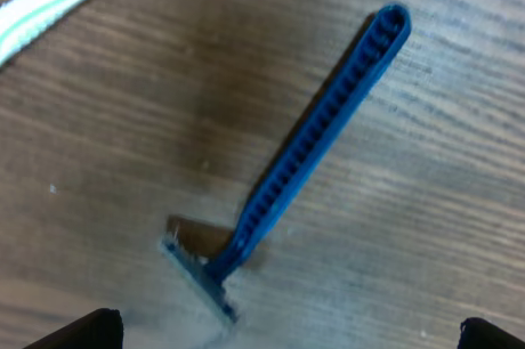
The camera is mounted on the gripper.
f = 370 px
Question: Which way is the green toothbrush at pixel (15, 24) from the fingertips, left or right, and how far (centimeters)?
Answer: 9 cm left

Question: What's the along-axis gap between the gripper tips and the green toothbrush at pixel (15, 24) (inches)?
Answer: ~2 in

